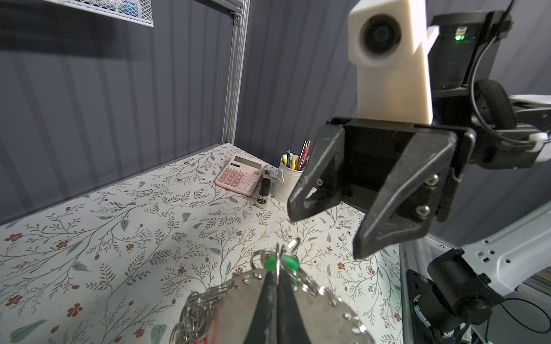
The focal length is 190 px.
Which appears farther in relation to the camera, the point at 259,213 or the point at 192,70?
the point at 192,70

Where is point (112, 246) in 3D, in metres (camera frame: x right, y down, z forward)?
(-0.312, 0.132, 0.368)

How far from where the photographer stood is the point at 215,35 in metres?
0.623

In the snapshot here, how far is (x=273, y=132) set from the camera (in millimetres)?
774

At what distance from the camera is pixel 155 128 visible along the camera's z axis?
1.872 feet

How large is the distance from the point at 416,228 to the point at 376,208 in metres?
0.050

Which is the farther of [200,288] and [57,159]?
[57,159]

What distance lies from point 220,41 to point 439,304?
855 mm

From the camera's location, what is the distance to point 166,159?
0.646 metres

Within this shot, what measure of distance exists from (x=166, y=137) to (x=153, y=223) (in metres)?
0.289

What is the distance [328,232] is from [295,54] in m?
0.535

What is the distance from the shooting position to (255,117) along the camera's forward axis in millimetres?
788

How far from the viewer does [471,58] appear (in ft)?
0.546

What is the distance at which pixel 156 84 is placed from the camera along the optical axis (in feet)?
1.717

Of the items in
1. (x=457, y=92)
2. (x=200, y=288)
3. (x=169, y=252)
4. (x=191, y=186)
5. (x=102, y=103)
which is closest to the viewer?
(x=457, y=92)

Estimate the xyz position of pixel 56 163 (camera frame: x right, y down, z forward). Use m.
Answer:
(-0.462, -0.018, 0.408)

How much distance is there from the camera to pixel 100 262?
34.1 centimetres
